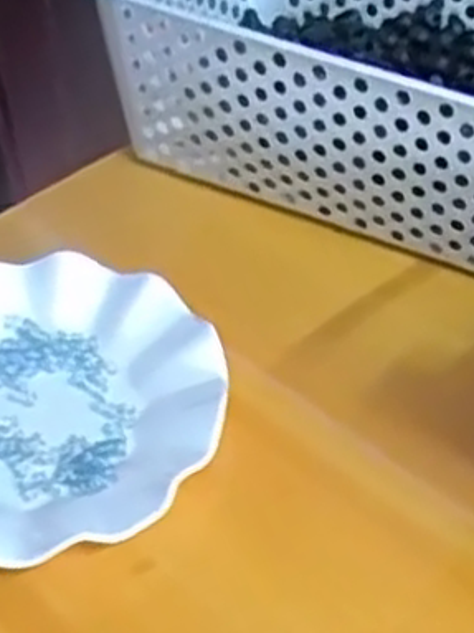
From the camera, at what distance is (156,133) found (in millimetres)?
643

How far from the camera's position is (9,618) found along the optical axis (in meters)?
0.448

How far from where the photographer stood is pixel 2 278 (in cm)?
56.7

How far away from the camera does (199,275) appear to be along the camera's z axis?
2.844 feet

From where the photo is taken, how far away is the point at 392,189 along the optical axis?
572 mm

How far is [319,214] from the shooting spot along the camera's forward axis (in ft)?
2.017

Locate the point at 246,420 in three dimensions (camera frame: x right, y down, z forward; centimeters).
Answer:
(0.5, 4.9, 50.3)

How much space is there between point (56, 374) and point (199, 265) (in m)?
0.338

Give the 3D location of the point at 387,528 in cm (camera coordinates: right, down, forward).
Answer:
(6.7, 9.4, 46.8)

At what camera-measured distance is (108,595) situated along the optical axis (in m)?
0.451

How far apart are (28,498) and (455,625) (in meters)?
0.197

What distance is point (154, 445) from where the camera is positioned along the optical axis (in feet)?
1.634

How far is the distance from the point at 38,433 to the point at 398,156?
8.92 inches

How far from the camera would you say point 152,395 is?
0.522m

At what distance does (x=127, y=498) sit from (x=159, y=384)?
0.229 ft

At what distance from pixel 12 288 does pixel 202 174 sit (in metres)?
0.147

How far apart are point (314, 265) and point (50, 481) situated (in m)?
0.406

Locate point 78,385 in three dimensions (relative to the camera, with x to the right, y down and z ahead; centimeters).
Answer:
(-7.6, 3.5, 53.2)
